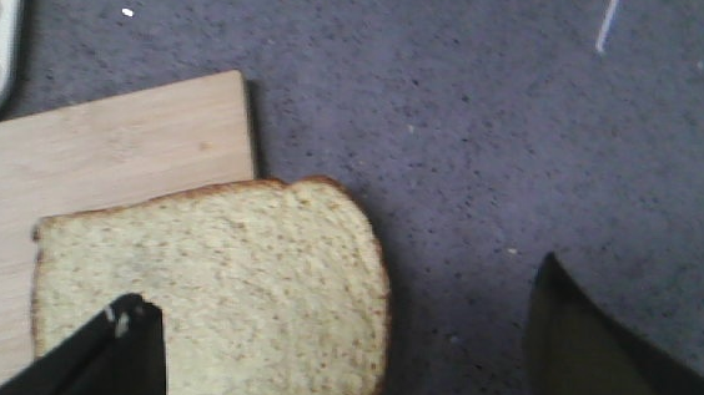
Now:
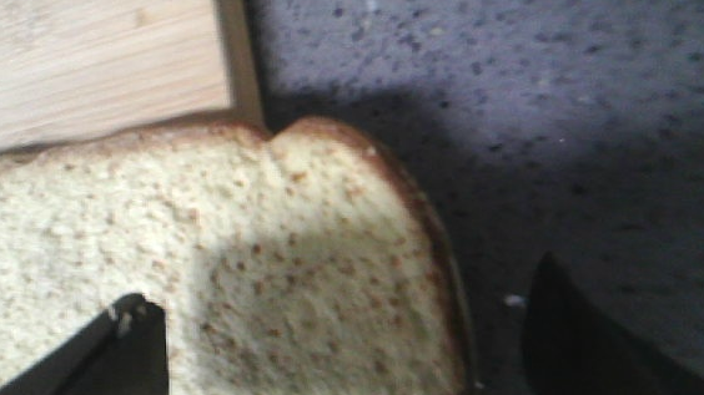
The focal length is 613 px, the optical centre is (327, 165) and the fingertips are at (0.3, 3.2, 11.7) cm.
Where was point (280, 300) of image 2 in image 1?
[292, 262]
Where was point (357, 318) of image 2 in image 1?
[334, 265]
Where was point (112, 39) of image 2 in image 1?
[183, 157]
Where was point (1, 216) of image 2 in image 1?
[103, 239]
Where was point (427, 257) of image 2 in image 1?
[370, 232]
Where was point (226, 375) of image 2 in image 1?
[257, 306]
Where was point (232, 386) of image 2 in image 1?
[261, 312]
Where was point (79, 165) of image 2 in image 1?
[171, 204]
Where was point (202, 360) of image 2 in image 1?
[242, 300]
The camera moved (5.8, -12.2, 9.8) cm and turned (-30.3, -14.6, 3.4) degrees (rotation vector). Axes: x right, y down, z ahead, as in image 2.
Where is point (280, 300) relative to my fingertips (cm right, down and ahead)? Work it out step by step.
Same point in image 1: (292, 262)
Lens distortion: small
Without the rotation = (292, 262) rotated by (30.3, 14.6, -3.4) degrees = (452, -80)
Parallax in y = -80 - 300 = -380 px
Pixels from centre = -80 - 165 = -245 px
Depth = (focal length · move down - pixels from centre · move ahead) / parallax = (613 · (-12.2) - (-245) · 9.8) / (-380) = (-7478.6 - (-2401)) / (-380) = -5077.6 / (-380) = 13.4 cm
Right of the camera = (x - centre x) · depth / focal length = (280 - 327) · 13.4 / 613 = -1.0 cm
Down from the camera = (y - centre y) · depth / focal length = (300 - 165) · 13.4 / 613 = 3.0 cm
Offset = (right, down, depth) - fingertips = (-1.0, 3.0, 13.4) - (0.3, 3.2, 11.7) = (-1.3, -0.2, 1.7) cm
Between the fingers? no
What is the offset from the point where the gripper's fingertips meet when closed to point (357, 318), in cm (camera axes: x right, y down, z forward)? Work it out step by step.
Same point in image 1: (334, 265)
Lens distortion: small
Without the rotation = (334, 265) rotated by (30.3, 14.6, -3.4) degrees = (499, -81)
Parallax in y = -81 - 318 = -399 px
Pixels from centre = -81 - 165 = -246 px
Depth = (focal length · move down - pixels from centre · move ahead) / parallax = (613 · (-12.2) - (-246) · 9.8) / (-399) = (-7478.6 - (-2410.8)) / (-399) = -5067.8 / (-399) = 12.7 cm
Right of the camera = (x - centre x) · depth / focal length = (357 - 327) · 12.7 / 613 = 0.6 cm
Down from the camera = (y - centre y) · depth / focal length = (318 - 165) · 12.7 / 613 = 3.2 cm
Offset = (right, down, depth) - fingertips = (0.6, 3.2, 12.7) - (0.3, 3.2, 11.7) = (0.3, 0.0, 1.0) cm
Between the fingers? maybe
